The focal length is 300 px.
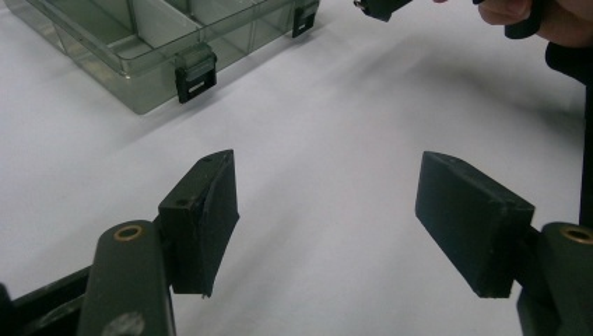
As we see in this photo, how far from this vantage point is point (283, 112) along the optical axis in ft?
0.682

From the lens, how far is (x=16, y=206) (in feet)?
0.446

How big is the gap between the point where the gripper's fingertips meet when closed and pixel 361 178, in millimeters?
87

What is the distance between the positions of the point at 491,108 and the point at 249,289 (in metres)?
0.262

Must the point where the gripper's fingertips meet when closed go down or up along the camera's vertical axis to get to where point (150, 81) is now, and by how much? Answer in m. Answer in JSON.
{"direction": "up", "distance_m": 0.049}

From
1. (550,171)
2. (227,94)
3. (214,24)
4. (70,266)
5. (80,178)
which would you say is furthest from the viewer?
(550,171)

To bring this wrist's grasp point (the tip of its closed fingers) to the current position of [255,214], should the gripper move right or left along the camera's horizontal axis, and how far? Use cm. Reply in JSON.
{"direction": "left", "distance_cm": 3.2}

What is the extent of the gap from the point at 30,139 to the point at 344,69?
213mm

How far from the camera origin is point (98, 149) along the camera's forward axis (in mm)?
161

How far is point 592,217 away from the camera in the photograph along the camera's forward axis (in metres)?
0.226

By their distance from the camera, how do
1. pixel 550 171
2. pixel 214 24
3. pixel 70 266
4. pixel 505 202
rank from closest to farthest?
1. pixel 505 202
2. pixel 70 266
3. pixel 214 24
4. pixel 550 171

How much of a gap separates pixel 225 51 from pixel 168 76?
47 mm

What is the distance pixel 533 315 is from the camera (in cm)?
6.4

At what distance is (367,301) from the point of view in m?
0.150

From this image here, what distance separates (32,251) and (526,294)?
0.573 ft

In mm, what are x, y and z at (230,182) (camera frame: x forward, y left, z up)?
(95, 21, -5)

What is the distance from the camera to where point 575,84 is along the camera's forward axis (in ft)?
1.107

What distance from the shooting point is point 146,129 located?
17.4 centimetres

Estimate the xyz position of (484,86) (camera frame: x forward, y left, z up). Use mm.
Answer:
(291, -181, 79)

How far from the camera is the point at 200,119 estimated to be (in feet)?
0.615

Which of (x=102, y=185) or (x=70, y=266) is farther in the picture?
(x=102, y=185)

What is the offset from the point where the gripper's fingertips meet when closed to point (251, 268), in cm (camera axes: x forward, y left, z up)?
(3.5, 3.2, -4.6)

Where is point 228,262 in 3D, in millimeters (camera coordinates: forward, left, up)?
(145, 32, -45)

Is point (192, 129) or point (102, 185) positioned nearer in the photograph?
point (102, 185)

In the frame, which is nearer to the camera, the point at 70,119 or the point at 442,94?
the point at 70,119

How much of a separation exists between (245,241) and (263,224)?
0.52 inches

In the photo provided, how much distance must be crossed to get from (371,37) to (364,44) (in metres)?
0.018
